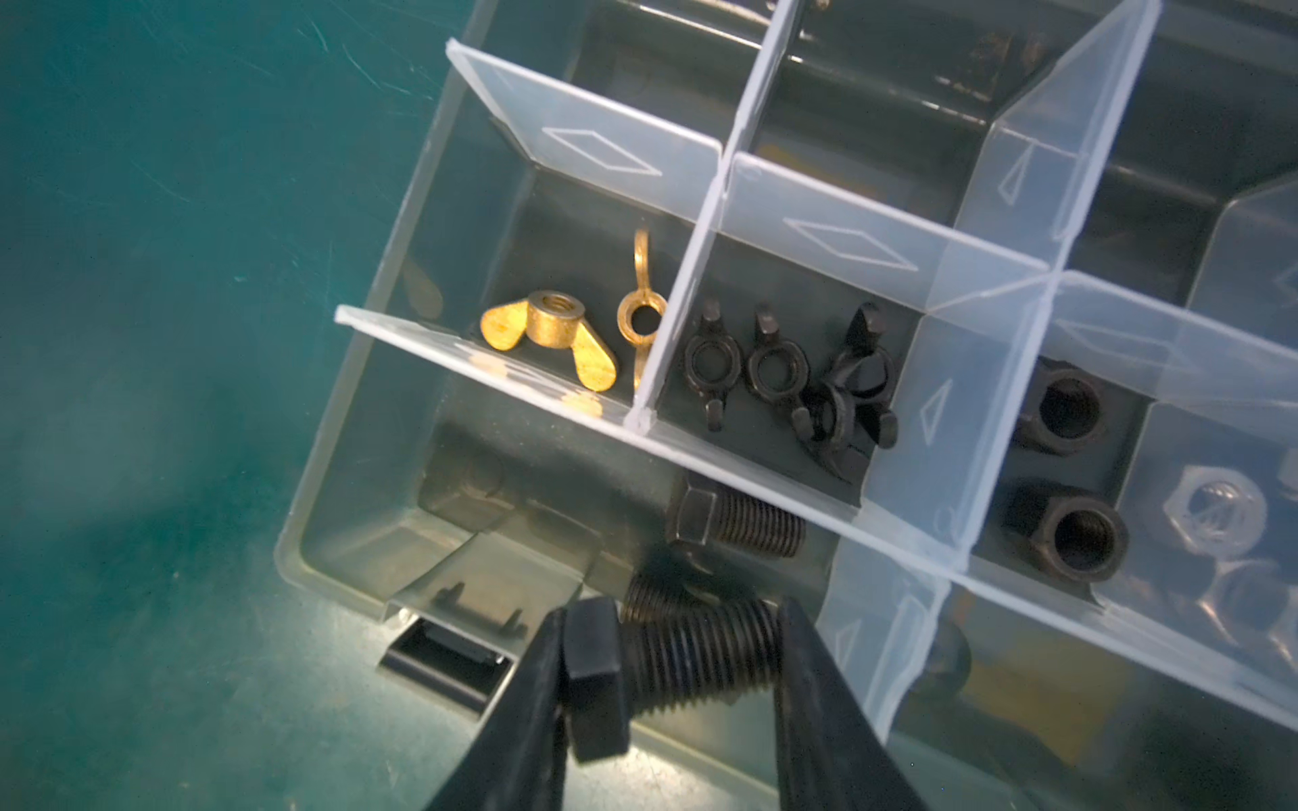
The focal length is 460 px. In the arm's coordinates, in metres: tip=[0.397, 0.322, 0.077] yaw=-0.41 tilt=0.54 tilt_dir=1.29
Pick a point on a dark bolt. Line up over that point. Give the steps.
Dark bolt: at (714, 513)
Spot straight below the gripper: (669, 656)
Offset right in the image ≈ 0.012 m
Offset up in the image ≈ 0.020 m
Image right, in the arm's axes = (cos(yaw), sin(yaw)) = (cos(-0.41), sin(-0.41)) = (0.917, -0.399)
Image up, in the arm's axes = (-sin(yaw), cos(yaw)) = (0.399, 0.917)
Move = offset right · image right + offset up · image up = 0.012 · (0.917, -0.399) + 0.020 · (0.399, 0.917) = (0.019, 0.014) m
Goal = tip + move = (0.397, 0.322) + (0.019, 0.014) = (0.416, 0.336) m
Distance to move = √(0.019² + 0.014²) = 0.024 m
Lined up before moving (within 0.02 m)? 0.024 ≥ 0.02, so no
